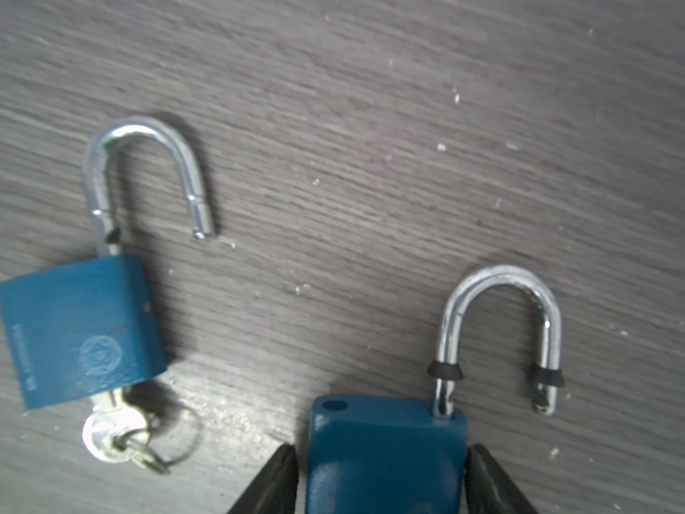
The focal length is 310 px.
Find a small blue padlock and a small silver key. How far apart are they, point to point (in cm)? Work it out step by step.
Small blue padlock: at (385, 461), depth ~ 8.2 cm
Small silver key: at (116, 434), depth ~ 9.4 cm
Difference across the image ~ 8.1 cm
Depth difference = 9.4 - 8.2 = 1.2 cm
Distance = sqrt(difference across the image**2 + depth difference**2) = sqrt(8.1**2 + 1.2**2) = 8.2 cm
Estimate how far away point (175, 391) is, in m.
0.100
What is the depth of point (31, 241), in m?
0.098
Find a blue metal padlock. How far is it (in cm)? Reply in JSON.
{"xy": [75, 311], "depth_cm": 8.6}
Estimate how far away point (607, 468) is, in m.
0.099
